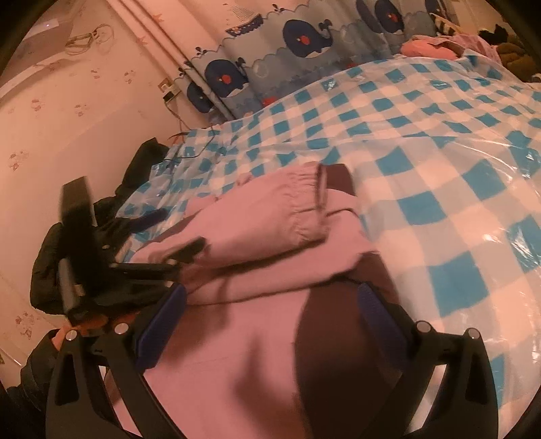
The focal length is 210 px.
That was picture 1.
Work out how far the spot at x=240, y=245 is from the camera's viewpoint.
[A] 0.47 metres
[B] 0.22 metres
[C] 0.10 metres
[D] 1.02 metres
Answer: B
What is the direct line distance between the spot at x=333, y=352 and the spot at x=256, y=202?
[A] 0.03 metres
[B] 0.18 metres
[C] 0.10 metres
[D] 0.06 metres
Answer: B
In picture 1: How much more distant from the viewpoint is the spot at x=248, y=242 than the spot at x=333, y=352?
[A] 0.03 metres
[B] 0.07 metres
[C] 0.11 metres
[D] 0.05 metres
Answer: B
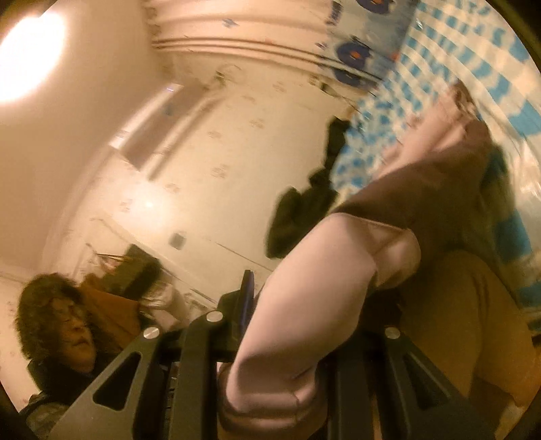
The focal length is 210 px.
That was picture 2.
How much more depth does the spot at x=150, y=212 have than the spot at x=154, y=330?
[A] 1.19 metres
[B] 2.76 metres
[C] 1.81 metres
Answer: A
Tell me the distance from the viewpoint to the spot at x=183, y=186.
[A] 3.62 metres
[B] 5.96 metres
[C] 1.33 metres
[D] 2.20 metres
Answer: C
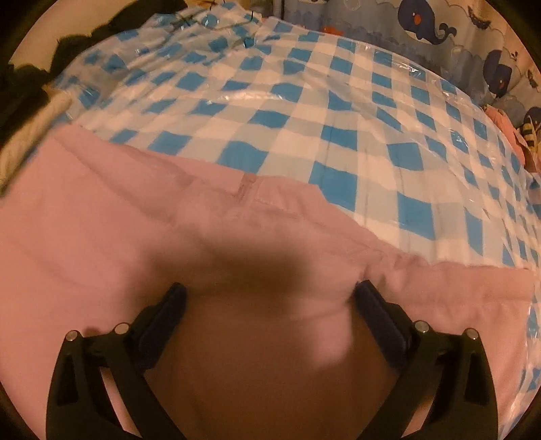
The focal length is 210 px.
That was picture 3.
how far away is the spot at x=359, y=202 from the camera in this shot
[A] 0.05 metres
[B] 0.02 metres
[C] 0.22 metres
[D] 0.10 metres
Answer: C
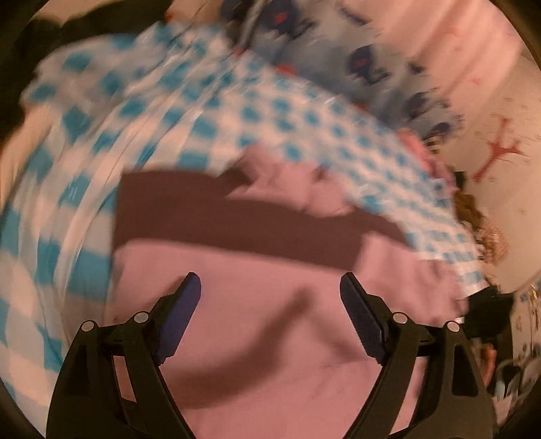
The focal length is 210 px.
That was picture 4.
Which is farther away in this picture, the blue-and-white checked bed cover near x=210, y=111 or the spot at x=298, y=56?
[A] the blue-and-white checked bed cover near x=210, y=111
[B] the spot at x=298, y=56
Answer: B
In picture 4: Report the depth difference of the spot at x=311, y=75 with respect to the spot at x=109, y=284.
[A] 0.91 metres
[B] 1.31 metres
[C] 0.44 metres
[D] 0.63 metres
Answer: D
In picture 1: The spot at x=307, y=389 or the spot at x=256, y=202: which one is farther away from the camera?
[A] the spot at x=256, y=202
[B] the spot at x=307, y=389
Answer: A
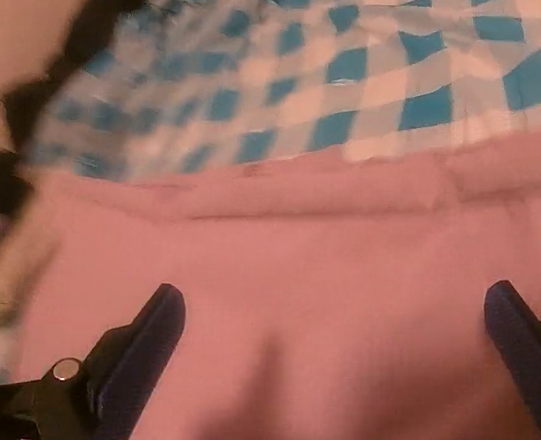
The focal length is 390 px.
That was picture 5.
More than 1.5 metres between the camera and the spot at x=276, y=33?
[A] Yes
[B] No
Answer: B
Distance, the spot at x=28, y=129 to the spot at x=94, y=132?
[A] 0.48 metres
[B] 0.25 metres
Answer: B
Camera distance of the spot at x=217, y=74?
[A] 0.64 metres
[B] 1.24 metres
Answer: A
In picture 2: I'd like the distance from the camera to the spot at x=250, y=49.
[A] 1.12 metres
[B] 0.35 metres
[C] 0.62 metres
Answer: A
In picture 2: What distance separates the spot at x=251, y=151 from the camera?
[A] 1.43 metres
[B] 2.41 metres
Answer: A
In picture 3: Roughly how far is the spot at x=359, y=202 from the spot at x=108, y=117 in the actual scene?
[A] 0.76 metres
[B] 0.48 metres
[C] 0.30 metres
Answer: B
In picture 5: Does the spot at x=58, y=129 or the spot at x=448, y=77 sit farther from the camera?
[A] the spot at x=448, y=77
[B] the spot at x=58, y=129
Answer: B
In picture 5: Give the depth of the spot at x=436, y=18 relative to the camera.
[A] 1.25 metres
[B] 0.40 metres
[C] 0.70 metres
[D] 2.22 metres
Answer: B
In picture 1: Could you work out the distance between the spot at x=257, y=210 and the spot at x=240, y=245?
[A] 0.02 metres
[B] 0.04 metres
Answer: B
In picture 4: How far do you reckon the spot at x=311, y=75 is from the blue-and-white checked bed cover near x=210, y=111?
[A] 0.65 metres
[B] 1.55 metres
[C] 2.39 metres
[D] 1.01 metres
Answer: A
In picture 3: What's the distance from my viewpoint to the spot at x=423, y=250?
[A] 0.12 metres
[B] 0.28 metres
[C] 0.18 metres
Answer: C
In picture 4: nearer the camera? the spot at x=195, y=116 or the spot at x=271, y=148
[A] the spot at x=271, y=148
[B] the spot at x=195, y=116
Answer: B
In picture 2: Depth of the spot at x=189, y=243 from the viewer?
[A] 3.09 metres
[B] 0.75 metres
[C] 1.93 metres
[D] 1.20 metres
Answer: D
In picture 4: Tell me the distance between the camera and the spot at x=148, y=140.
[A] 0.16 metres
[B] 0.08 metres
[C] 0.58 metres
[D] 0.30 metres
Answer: D
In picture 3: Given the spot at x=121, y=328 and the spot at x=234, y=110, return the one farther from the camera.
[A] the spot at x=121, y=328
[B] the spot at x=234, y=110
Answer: B
